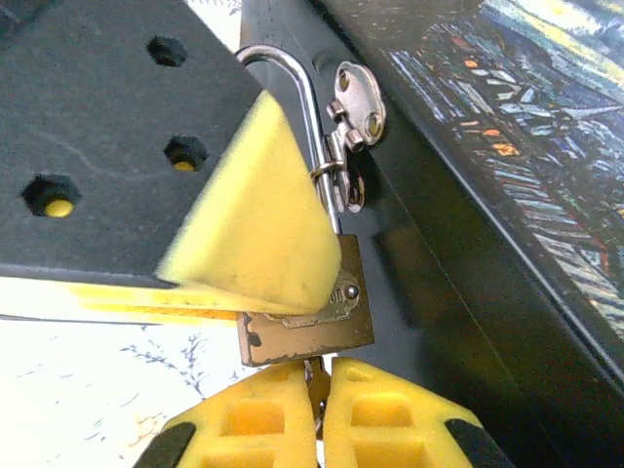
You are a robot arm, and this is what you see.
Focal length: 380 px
- closer to camera: the point at (376,140) or the point at (82,351)? Tell me briefly.
- Going with the point at (376,140).
- How much more distant than the point at (366,110) is the point at (150,395)? Tell me briefly.
- Estimated 4.0 cm.
- What is the distance between the camera and the point at (276,331)? Tell me briefly.
- It's about 7.4 cm away.
- I'd like the distance from the camera to the point at (85,365). Tell me briefly.
- The camera is 12.7 cm from the point at (85,365).
- From where this photo was taken, how far away is the point at (403,409)? Tell me briefly.
- The camera is 7.0 cm from the point at (403,409).
- I need the actual distance from the point at (276,331) to the point at (82,351), not the on-screen one. Tell me briefly.
- About 9.4 cm, straight-line.
- Find the real distance, not the image one, between the point at (376,140) and the point at (366,110). Tell me briefly.
- Roughly 0.7 cm.
